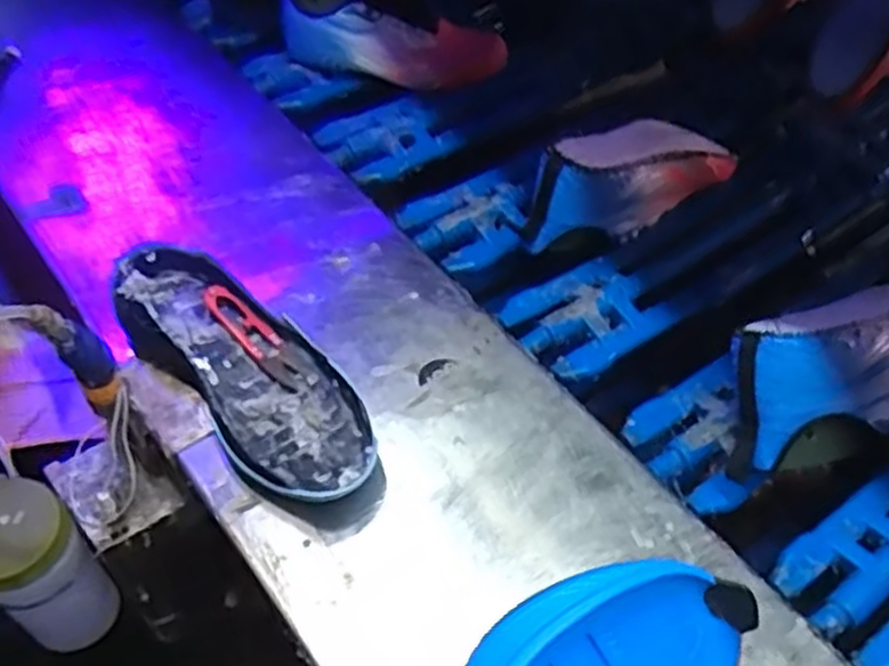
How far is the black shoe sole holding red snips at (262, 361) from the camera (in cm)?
56.4
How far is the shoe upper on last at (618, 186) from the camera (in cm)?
71.5
